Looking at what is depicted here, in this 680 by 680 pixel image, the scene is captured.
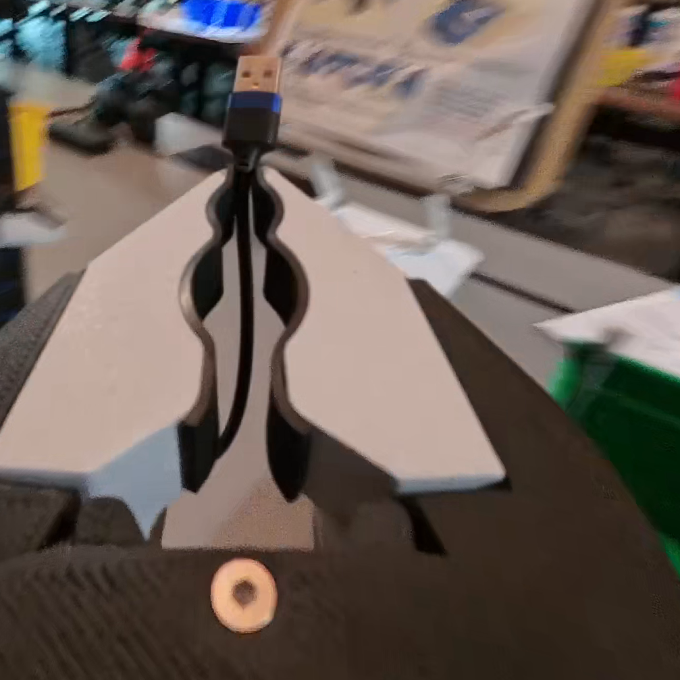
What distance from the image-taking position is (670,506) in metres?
0.406

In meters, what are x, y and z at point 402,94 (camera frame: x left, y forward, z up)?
(-0.058, 0.494, 0.234)

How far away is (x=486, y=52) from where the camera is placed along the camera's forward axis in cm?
47.0

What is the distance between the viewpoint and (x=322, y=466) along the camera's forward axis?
7.6 centimetres

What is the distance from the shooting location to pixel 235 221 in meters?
0.133

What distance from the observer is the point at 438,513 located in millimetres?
69

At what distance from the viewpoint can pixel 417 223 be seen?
0.751 metres

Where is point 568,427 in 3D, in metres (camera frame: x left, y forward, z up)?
(-0.028, 0.080, -0.010)

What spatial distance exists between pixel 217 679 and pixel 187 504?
318 mm

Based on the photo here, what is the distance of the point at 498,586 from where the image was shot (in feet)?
0.198

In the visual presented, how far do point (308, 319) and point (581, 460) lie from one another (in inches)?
1.54

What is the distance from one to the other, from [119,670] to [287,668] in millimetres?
14

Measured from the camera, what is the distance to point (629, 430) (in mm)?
397

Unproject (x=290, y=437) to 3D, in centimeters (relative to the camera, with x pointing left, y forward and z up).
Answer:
(0.7, 7.7, -1.2)

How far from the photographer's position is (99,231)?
0.580 m
